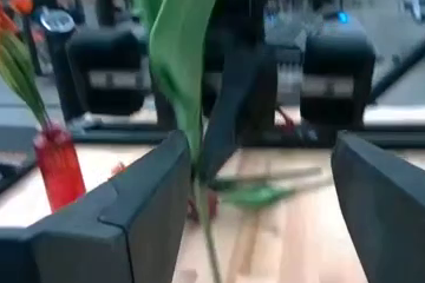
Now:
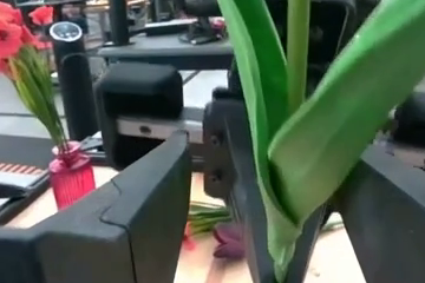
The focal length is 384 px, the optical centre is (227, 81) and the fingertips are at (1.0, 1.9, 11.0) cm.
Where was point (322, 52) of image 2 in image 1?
[240, 7]
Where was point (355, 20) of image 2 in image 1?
out of view
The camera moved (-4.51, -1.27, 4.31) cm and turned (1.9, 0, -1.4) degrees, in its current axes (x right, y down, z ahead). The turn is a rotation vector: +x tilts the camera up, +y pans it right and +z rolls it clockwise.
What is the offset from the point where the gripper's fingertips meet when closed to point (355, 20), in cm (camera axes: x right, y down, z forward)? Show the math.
Same point in image 1: out of view, so can't triangulate
Estimated depth ≈ 17.1 cm
Right of the camera = (x − centre x) × depth / focal length = (355 − 227) × 17.1 / 384 = 5.7 cm
Down from the camera = (y − centre y) × depth / focal length = (20 − 81) × 17.1 / 384 = -2.7 cm
From the fingertips = (right, down, depth) − fingertips = (5.7, -2.7, 17.1) − (1.0, 1.9, 11.0) = (4.7, -4.6, 6.1) cm
Is that point where the fingertips would close? no
